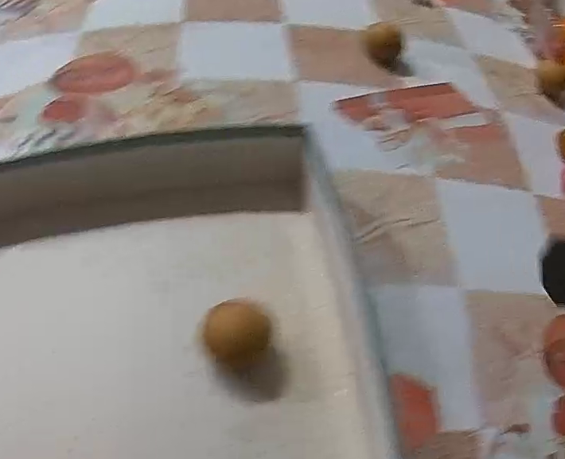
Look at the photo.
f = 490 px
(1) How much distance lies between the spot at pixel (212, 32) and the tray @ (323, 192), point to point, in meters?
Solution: 0.160 m
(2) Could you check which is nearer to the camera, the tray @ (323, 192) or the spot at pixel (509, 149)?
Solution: The tray @ (323, 192) sits closer.
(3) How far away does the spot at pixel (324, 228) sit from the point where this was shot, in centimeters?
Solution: I'd say 20.1 cm.
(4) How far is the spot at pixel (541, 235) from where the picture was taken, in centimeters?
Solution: It's about 24.1 cm away.
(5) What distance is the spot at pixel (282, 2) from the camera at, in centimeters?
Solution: Somewhere near 32.3 cm.
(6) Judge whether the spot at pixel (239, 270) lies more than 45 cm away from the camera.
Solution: no
